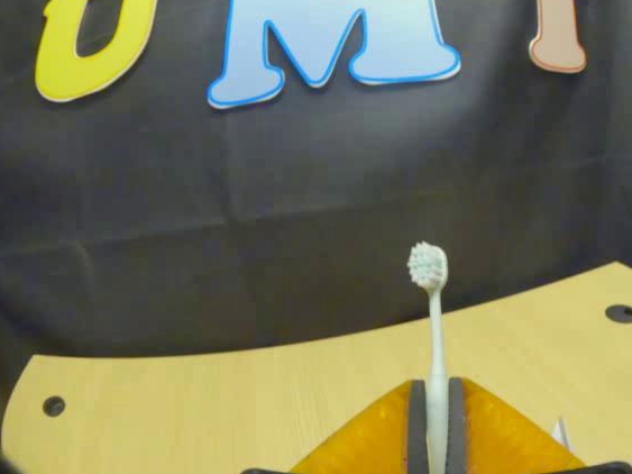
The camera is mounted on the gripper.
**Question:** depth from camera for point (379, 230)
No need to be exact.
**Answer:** 54cm

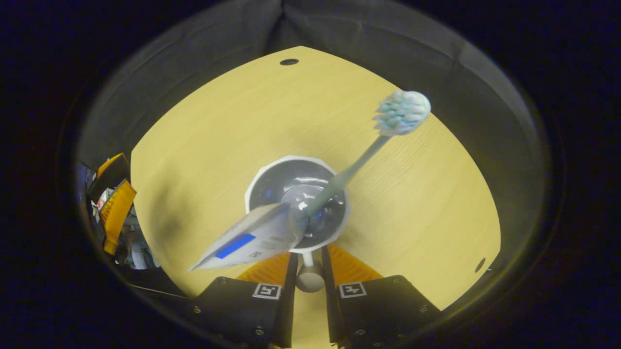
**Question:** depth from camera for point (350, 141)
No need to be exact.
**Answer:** 24cm

